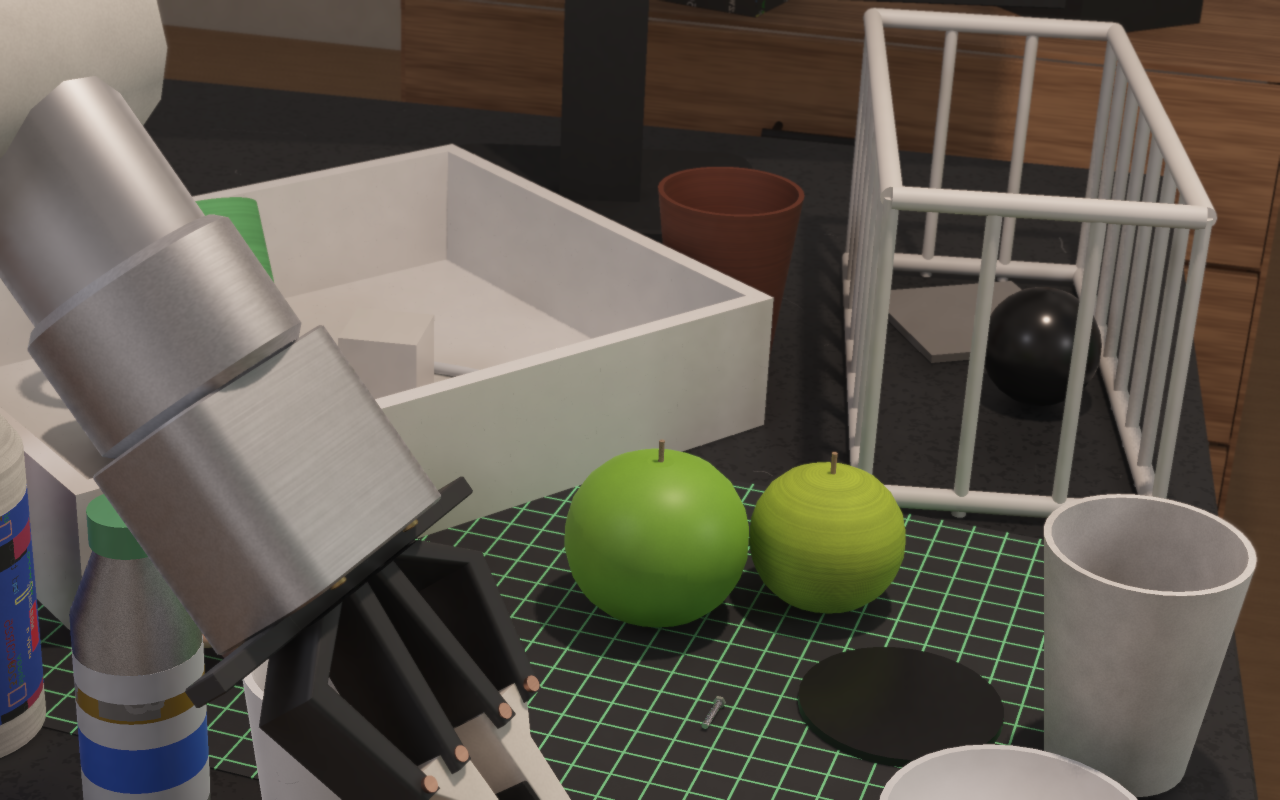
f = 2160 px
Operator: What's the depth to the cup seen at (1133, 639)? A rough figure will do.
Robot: About 84 centimeters.
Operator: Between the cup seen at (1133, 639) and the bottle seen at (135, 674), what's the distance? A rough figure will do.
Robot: About 38 centimeters.
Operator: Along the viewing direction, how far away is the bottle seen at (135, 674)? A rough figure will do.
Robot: About 78 centimeters.
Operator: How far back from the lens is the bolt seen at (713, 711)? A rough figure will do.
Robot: About 92 centimeters.
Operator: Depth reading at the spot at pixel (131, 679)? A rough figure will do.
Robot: About 78 centimeters.
